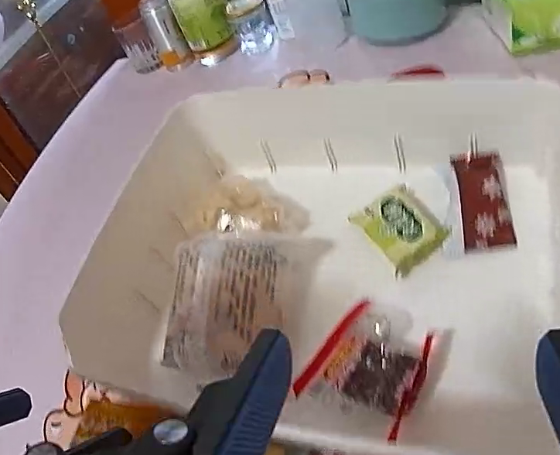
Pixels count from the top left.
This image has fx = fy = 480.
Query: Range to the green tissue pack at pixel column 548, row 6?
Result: 37.2 cm
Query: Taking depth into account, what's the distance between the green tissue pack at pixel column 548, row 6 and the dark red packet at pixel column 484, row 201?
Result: 23.8 cm
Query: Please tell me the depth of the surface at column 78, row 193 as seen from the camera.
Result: 54.7 cm
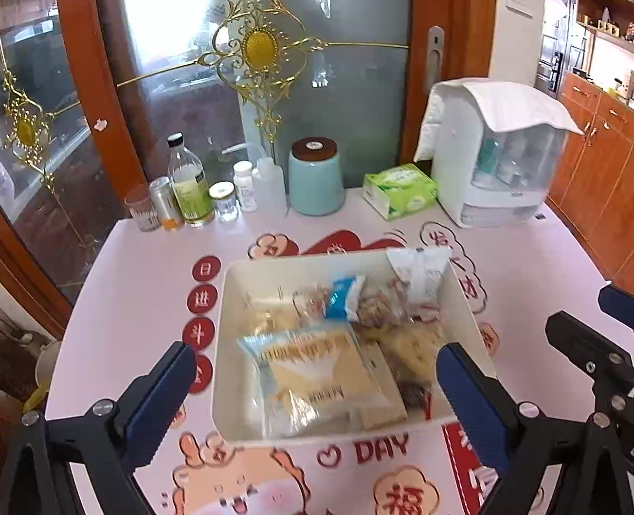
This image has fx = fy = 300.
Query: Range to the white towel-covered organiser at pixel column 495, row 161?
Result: 46.8 cm
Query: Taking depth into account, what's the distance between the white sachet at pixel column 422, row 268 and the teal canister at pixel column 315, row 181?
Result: 26.6 cm
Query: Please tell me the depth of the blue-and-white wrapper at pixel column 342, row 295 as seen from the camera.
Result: 40.0 cm
